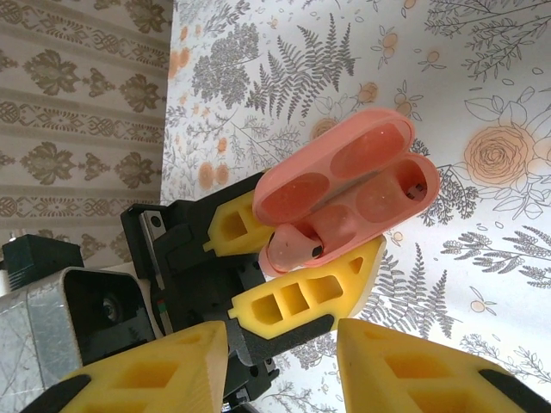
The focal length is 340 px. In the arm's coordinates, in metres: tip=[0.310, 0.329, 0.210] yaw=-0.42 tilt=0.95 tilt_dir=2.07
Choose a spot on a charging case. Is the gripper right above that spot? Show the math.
Charging case: pixel (344, 194)
Going straight down, the gripper lands at: (357, 312)
Error right in the image ≈ 0.005 m (measured parallel to the ground, though from here the point appears left of the landing spot)
Error up in the image ≈ 0.041 m
Image right, in the arm's axes = (cos(yaw), sin(yaw)) = (cos(-0.42), sin(-0.42)) = (0.913, -0.408)
Image up, in the arm's axes = (-sin(yaw), cos(yaw)) = (0.408, 0.913)
Move = error right · image right + error up · image up = 0.005 · (0.913, -0.408) + 0.041 · (0.408, 0.913) = (0.021, 0.035) m
Goal = tip + move = (0.310, 0.329) + (0.021, 0.035) = (0.331, 0.364) m
Distance to move = √(0.021² + 0.035²) = 0.041 m
Lined up (within 0.02 m)? 0.041 ≥ 0.02, so no
